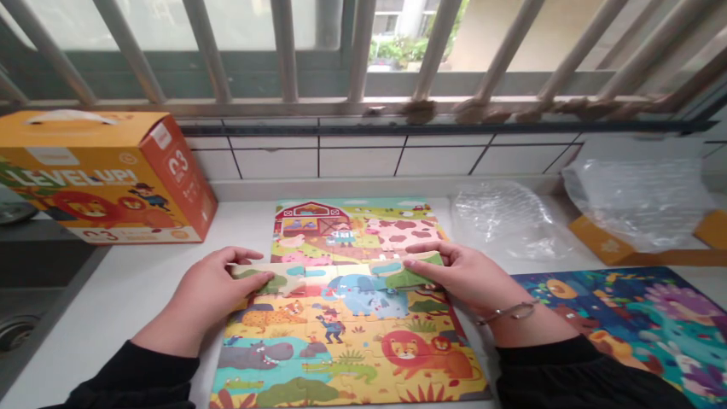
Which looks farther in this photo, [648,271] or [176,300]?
[648,271]

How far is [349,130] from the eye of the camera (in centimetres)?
48.5

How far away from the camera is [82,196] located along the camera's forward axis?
0.313m

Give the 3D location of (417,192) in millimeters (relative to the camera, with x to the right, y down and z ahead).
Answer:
(107, -28, 617)

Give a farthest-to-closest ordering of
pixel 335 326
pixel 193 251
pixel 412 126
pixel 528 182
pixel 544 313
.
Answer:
pixel 528 182, pixel 412 126, pixel 193 251, pixel 335 326, pixel 544 313

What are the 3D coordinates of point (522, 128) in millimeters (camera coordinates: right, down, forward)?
(257, -159, 546)

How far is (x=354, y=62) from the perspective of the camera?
1.418 feet

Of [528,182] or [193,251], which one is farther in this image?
[528,182]

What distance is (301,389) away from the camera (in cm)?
24.9

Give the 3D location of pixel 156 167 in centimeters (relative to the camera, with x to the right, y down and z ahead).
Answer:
(-24.9, -6.0, 31.1)

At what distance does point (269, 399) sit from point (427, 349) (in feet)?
0.651

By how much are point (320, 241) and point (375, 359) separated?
251mm

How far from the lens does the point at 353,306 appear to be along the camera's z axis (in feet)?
1.158

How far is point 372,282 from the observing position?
0.393 meters

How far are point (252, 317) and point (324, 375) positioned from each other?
0.130 metres

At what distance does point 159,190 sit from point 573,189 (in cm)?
63.3

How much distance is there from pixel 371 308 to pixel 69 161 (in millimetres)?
432

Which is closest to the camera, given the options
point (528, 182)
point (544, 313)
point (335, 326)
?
point (544, 313)

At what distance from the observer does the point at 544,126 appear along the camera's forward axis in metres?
0.548

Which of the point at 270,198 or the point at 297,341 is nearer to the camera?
the point at 297,341

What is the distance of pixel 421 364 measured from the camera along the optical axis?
0.295 metres

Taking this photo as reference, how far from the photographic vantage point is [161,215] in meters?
0.361

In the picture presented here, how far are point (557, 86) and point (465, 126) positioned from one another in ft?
0.449
